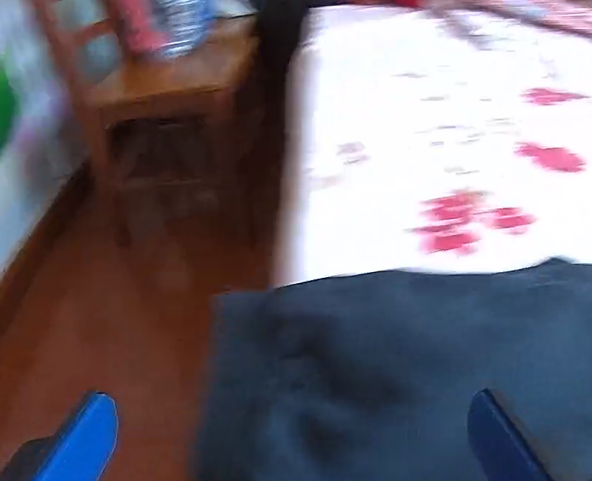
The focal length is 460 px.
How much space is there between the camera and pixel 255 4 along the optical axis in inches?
52.34

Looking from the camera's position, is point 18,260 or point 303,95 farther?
point 18,260

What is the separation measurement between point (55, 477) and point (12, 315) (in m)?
1.187

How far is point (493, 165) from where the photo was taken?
1.363ft

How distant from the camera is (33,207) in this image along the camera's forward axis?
120.4 centimetres

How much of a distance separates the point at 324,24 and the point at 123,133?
681mm

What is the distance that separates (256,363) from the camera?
191 millimetres

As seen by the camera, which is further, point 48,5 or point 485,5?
point 485,5

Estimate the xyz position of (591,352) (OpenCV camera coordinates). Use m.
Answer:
(0.153, 0.055, 0.194)

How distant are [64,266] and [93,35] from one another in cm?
62.3

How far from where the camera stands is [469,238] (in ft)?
1.088

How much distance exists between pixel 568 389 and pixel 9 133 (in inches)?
53.31

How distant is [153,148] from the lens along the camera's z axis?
1.168 metres

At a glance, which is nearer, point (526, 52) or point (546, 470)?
point (546, 470)

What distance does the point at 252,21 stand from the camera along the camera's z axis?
4.339 feet

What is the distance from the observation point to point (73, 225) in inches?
50.51

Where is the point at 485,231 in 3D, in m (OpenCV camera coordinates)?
(0.149, -0.009, 0.337)

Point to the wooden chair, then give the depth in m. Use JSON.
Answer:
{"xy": [157, 86], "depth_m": 0.852}
